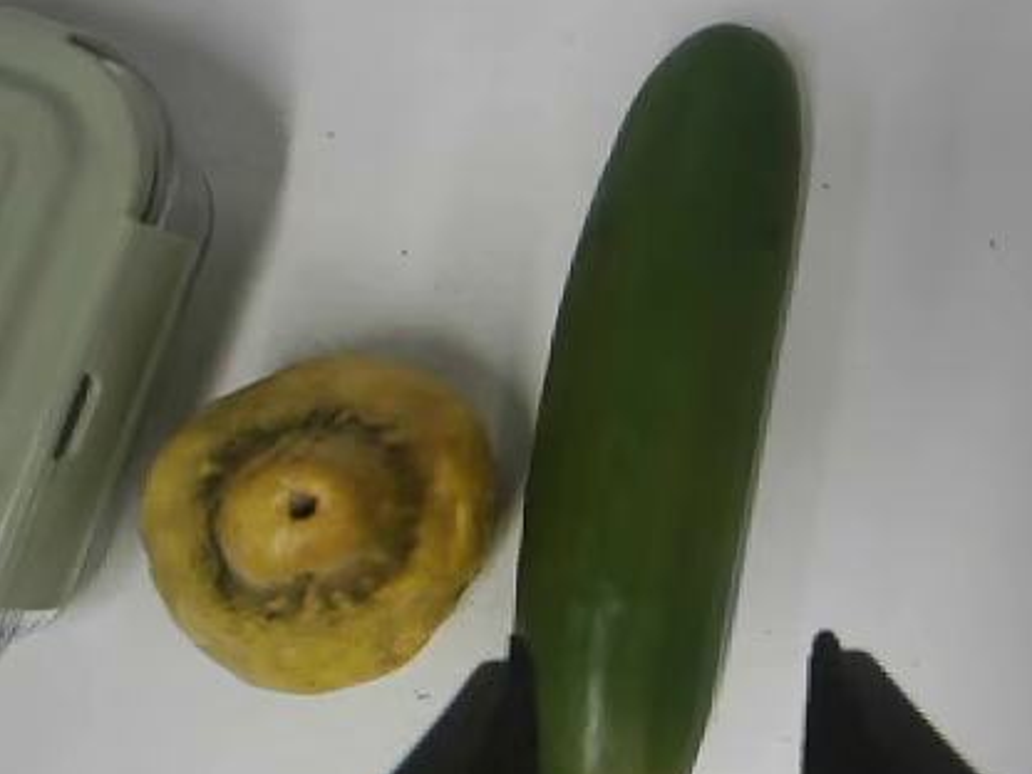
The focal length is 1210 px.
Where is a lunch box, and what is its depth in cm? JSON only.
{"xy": [3, 306], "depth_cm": 24.7}
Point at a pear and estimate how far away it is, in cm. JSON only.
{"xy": [321, 519], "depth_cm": 21.2}
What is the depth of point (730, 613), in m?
0.277
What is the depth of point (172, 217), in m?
0.262
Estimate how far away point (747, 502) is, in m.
0.271
